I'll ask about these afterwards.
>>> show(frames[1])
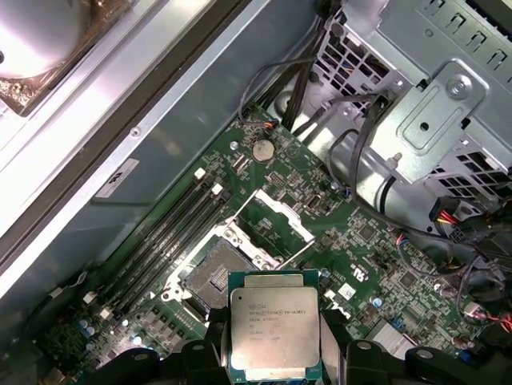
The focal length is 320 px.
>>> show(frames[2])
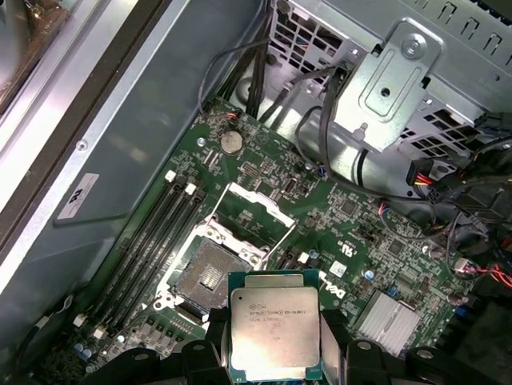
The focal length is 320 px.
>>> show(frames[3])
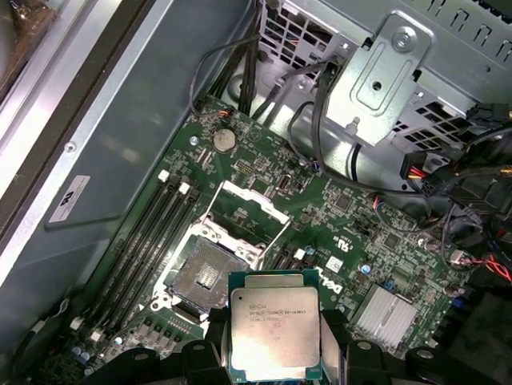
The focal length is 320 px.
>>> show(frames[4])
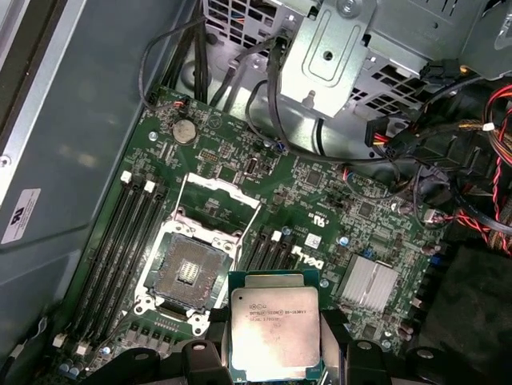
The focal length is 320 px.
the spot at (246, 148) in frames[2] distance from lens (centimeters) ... 29
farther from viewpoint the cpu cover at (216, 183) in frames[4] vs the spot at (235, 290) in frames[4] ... cpu cover at (216, 183) in frames[4]
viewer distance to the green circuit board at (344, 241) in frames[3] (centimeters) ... 29
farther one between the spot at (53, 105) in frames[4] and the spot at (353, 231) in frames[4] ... spot at (353, 231) in frames[4]
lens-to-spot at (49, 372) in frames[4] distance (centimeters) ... 27
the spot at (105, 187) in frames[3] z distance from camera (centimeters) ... 20
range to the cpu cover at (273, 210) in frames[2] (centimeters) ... 29
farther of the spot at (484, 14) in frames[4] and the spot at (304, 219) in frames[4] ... spot at (304, 219) in frames[4]
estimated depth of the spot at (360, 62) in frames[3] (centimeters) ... 21
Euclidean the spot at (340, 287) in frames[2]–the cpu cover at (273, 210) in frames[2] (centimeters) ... 10
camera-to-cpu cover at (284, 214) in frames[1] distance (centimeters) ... 30
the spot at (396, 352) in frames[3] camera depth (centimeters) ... 30
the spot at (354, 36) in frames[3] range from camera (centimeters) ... 21
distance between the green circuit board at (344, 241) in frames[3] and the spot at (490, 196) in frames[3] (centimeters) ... 12
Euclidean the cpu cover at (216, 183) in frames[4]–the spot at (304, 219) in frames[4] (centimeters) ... 9
